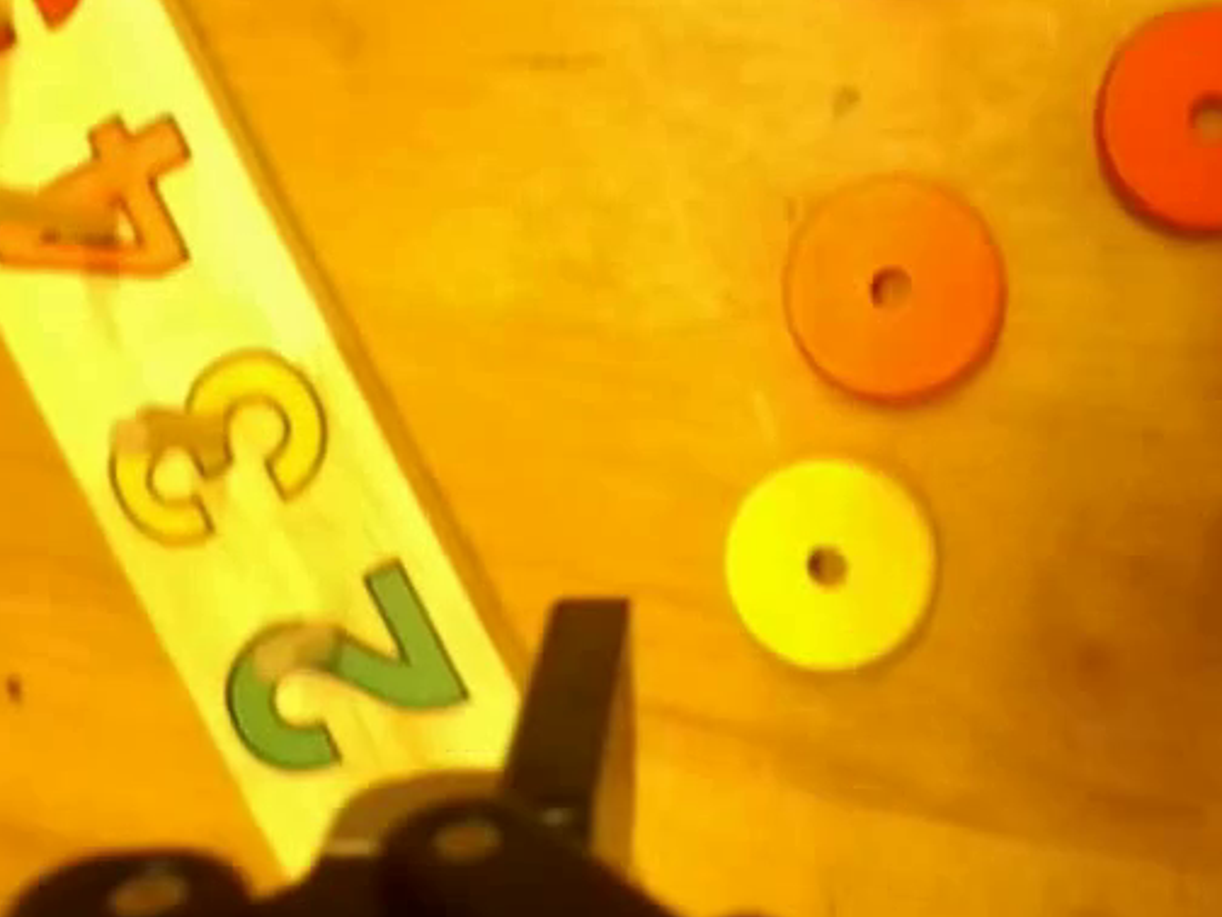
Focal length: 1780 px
(1) Moving sideways, through which edge could the yellow disc leave the frame after the shorter trip: right or left?
Solution: right
(2) To move the yellow disc to the centre of the picture, should it be slid right or left?
Solution: left
(3) If the peg board at (170, 299) were slid sideways to the nearer side edge of the photo, which edge would it reach, left or right?
Solution: left
(4) To hide the peg board at (170, 299), which half of the photo should you cover, the right or left?
Solution: left
